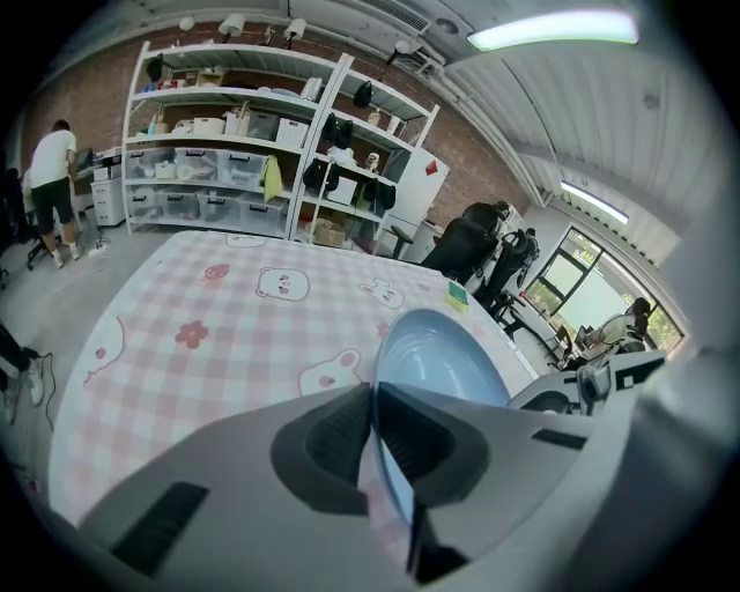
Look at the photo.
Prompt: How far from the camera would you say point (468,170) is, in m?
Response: ~2.24 m

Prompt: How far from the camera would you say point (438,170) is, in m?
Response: ~1.65 m

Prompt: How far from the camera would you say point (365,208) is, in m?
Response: ~1.93 m

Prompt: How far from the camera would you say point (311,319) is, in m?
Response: ~0.22 m

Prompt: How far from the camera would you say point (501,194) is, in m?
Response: ~2.67 m

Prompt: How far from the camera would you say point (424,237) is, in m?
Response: ~2.50 m

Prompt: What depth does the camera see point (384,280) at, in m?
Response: ~0.38 m

